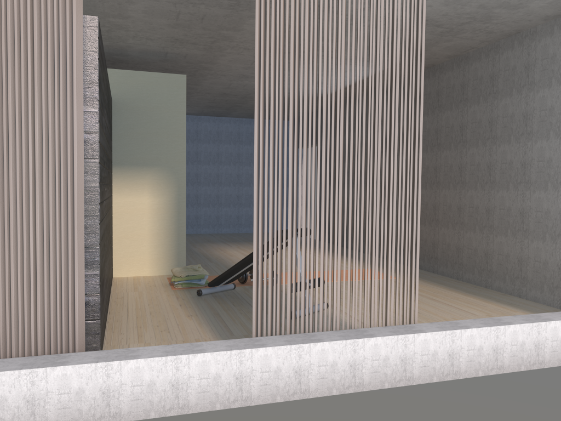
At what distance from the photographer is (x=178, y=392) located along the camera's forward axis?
8.17 ft

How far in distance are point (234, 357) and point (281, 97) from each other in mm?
1467

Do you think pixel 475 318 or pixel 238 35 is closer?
pixel 475 318

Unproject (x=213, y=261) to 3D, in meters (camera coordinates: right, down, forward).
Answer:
(-1.01, 0.76, 7.31)

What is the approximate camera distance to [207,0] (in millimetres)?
4291

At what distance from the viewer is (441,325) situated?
3076 mm

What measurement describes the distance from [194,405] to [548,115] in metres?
4.24

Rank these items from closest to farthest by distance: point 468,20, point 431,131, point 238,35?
point 468,20
point 238,35
point 431,131

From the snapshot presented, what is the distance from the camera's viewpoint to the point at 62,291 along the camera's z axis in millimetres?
2493

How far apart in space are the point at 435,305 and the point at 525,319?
1464mm

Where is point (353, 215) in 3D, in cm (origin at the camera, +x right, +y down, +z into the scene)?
(132, 9, 881)

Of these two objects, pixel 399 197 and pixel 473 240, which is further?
pixel 473 240

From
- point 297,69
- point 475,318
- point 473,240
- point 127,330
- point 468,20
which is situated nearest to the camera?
point 297,69

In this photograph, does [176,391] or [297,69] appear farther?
[297,69]

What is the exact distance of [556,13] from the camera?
14.8 feet

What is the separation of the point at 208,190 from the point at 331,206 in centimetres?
883

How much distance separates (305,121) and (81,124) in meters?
1.22

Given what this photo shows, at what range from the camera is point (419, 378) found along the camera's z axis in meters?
2.93

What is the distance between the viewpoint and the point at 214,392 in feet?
8.35

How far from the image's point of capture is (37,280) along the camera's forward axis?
2.46m

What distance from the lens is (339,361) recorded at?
276cm

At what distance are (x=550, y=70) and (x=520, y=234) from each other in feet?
5.43

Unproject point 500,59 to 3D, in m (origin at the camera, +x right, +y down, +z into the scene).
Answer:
(2.42, -1.66, 5.33)
